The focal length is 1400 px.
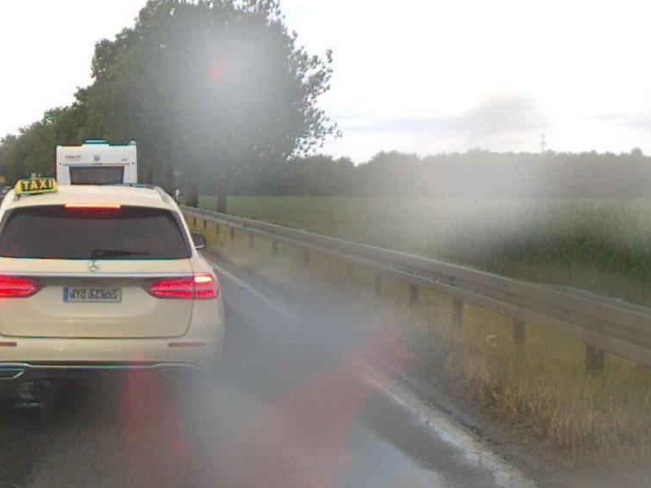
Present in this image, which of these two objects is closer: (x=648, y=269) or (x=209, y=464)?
(x=209, y=464)

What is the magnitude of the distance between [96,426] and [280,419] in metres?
1.22

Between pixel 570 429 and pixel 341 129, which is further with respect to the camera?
pixel 341 129

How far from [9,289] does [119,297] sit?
0.68 meters

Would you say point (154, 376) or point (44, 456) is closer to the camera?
point (44, 456)

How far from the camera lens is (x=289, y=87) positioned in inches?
2731

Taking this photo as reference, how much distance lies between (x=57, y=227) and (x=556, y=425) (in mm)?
3296

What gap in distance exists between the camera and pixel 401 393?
10.5m

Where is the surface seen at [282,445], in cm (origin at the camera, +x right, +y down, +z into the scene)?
(-26, 114, 841)

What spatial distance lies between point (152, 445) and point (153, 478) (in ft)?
1.01

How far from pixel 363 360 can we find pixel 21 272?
15.0ft

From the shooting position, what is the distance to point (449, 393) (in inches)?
416

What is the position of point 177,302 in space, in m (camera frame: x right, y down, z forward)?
(-0.92, 0.35, 8.72)

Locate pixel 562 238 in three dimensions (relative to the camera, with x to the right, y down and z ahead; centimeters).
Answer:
(555, -14, 3414)

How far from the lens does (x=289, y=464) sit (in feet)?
25.3

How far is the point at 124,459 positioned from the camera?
8.19 m

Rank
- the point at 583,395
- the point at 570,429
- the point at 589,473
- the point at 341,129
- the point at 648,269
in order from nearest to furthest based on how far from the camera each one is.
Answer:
the point at 589,473, the point at 570,429, the point at 583,395, the point at 648,269, the point at 341,129

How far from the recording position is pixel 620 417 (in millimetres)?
8580

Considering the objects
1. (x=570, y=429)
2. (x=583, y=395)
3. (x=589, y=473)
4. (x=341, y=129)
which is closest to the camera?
(x=589, y=473)

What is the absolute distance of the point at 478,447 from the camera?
27.5 feet

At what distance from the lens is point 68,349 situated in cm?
843

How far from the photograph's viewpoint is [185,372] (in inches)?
341

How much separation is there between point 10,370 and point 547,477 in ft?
10.6
